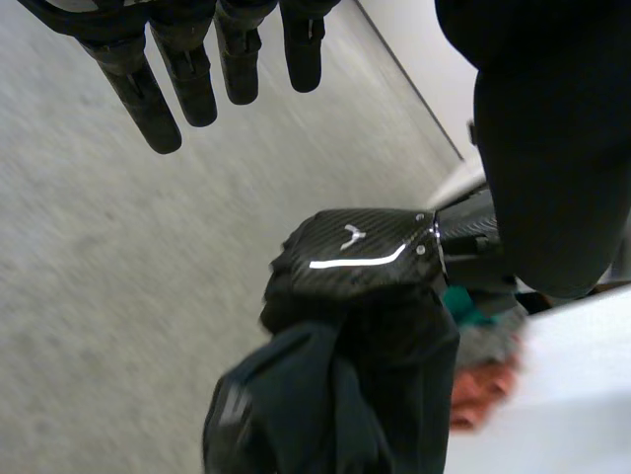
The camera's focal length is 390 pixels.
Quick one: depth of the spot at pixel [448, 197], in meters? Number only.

1.687

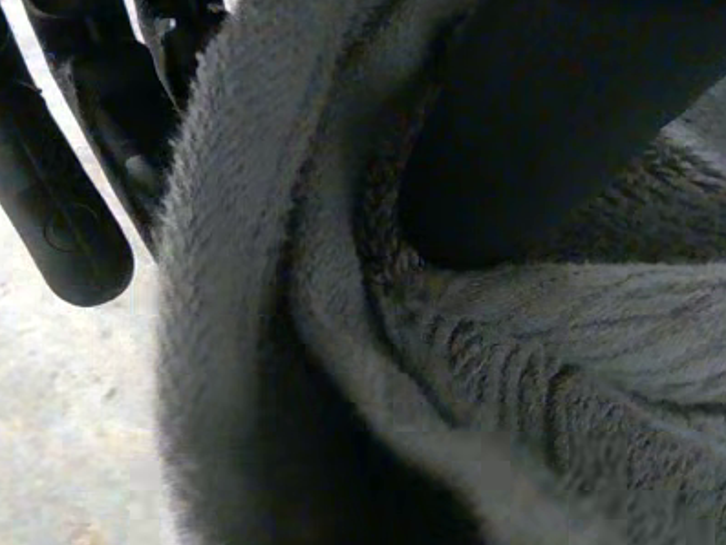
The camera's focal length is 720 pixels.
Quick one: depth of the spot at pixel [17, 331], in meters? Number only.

0.678

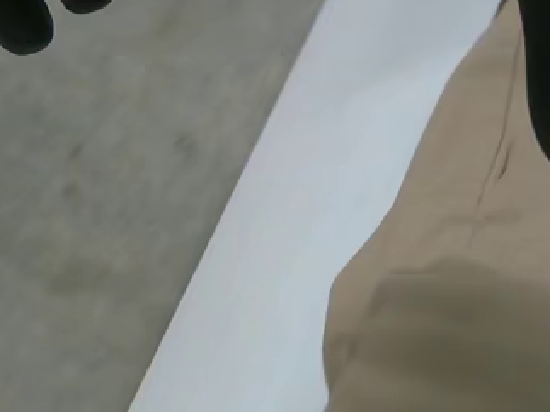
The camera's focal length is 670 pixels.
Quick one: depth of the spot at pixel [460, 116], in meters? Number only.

0.424

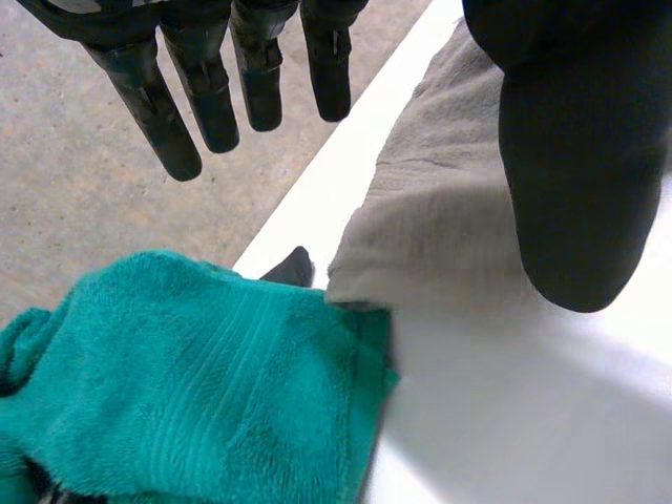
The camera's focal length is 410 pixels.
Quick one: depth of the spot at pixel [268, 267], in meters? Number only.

0.489

